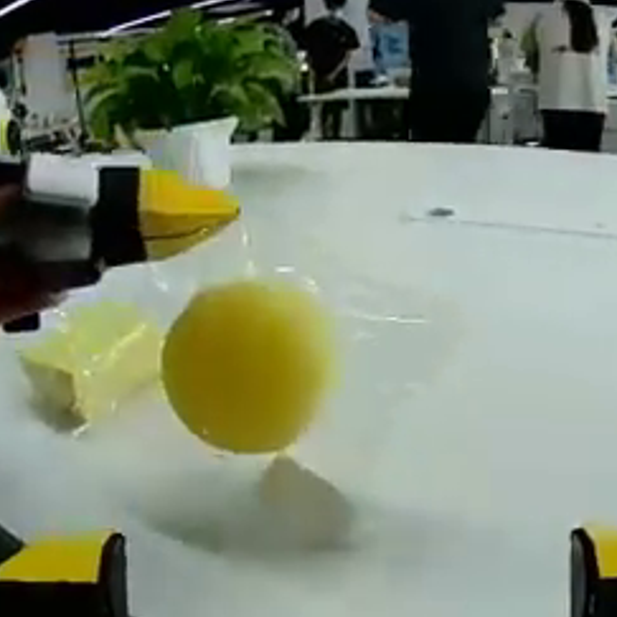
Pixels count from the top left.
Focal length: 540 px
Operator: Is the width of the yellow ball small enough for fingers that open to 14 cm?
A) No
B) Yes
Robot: B)
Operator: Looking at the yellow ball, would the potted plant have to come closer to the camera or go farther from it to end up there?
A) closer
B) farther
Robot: A)
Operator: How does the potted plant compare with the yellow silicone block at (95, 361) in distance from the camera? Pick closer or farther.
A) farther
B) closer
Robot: A)
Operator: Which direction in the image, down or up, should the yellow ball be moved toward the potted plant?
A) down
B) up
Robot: B)
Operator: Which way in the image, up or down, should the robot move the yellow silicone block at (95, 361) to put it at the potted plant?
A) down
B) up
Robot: B)
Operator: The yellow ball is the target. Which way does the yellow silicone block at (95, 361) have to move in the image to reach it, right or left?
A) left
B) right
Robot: B)
